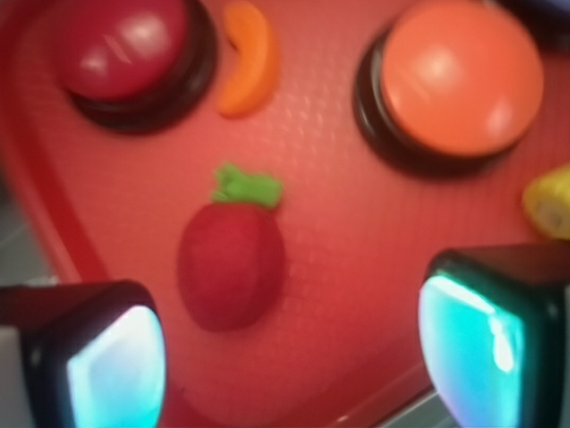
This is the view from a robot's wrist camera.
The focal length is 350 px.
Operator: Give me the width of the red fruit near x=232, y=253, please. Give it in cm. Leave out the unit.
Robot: 4.3
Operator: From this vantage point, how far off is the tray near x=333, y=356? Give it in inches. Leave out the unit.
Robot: 6.4
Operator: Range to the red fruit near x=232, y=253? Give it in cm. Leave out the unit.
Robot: 13.5
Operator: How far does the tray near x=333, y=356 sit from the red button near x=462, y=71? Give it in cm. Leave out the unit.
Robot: 14.1
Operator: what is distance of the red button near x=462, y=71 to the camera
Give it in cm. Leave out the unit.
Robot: 14.4
